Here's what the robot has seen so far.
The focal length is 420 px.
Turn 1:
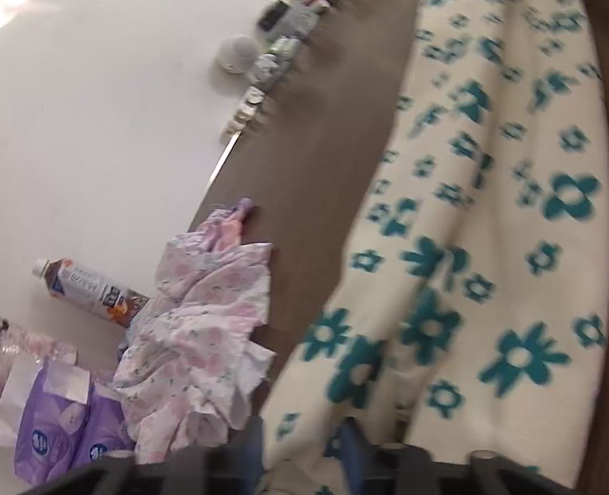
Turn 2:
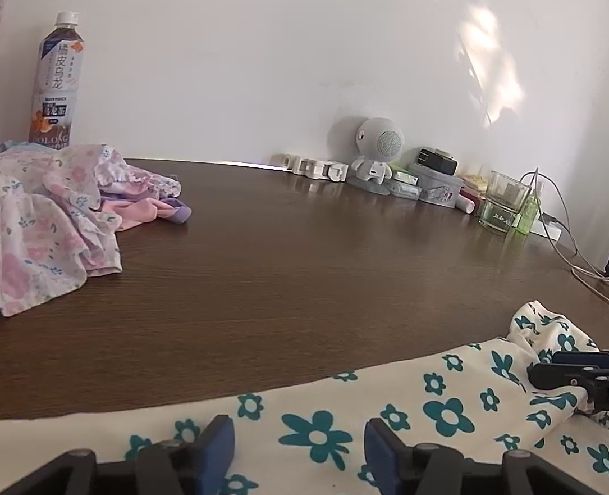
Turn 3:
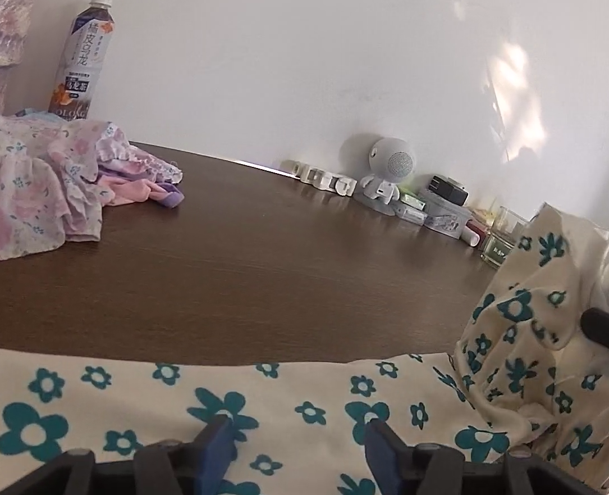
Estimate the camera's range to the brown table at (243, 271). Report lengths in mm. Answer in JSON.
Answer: {"value_mm": 318}
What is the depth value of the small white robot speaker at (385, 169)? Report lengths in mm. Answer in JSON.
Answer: {"value_mm": 714}
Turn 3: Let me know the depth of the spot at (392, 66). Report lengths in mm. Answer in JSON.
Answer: {"value_mm": 685}
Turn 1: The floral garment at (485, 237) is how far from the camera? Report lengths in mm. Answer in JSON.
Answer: {"value_mm": 177}
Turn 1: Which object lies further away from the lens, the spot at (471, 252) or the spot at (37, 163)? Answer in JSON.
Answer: {"value": "spot at (37, 163)"}
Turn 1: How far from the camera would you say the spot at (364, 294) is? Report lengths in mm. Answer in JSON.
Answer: {"value_mm": 187}
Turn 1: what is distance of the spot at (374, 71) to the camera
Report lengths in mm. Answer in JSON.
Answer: {"value_mm": 414}
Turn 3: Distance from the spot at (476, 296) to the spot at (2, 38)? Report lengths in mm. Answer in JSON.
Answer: {"value_mm": 692}
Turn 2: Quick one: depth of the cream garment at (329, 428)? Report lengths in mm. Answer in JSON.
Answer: {"value_mm": 164}
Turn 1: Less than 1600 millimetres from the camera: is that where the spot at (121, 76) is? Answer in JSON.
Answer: {"value": true}
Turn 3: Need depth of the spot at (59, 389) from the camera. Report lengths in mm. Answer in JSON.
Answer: {"value_mm": 126}
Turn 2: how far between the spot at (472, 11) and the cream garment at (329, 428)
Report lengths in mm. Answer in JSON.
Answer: {"value_mm": 864}
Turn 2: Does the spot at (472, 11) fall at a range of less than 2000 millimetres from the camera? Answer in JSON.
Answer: {"value": true}
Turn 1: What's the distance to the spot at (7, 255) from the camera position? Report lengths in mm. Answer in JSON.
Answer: {"value_mm": 545}
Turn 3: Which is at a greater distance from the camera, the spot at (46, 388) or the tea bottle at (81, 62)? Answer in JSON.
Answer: {"value": "tea bottle at (81, 62)"}
